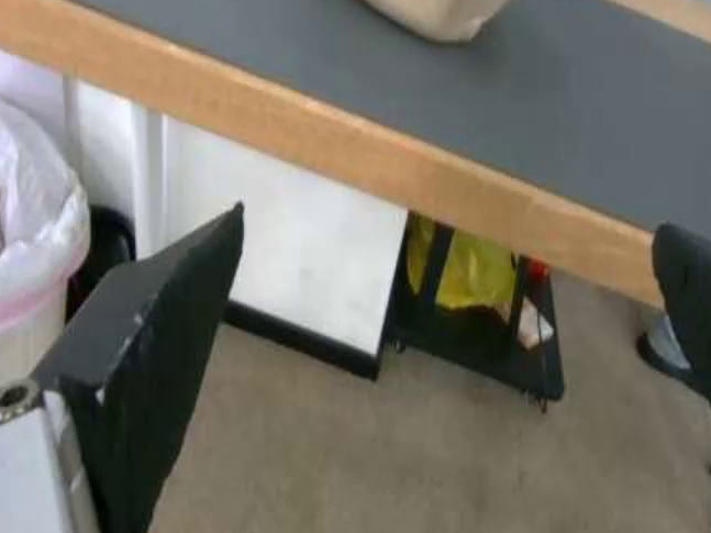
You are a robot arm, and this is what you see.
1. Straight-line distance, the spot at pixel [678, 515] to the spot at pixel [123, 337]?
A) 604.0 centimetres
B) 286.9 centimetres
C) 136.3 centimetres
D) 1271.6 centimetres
C
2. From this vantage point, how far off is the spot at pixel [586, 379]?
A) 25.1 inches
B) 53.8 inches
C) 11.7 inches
B
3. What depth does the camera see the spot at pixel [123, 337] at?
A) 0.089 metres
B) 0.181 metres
A
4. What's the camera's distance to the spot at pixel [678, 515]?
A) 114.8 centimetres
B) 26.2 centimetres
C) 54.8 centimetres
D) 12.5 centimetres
A
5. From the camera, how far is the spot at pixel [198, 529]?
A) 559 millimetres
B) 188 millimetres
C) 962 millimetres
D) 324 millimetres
C
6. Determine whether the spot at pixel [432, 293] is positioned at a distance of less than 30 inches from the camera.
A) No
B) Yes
A
